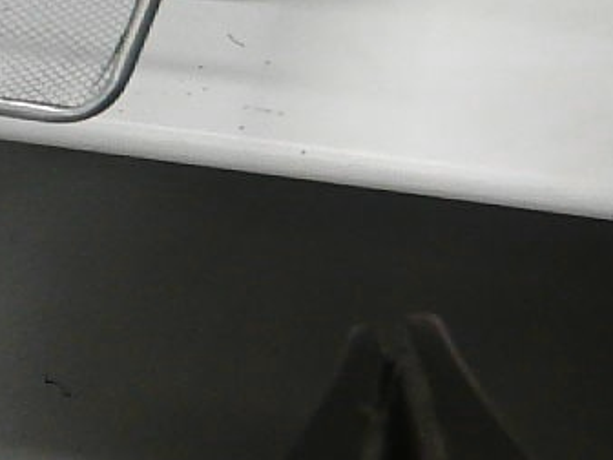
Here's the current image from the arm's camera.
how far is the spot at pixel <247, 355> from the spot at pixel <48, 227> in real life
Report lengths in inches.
About 13.0 in
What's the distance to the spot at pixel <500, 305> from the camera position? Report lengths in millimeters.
About 1103 mm
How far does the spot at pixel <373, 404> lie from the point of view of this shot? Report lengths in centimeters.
About 9.1 cm
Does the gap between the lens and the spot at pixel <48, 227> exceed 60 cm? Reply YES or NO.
YES
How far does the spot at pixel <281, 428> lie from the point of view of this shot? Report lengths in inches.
About 43.5 in
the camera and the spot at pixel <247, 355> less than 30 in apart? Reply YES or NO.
NO
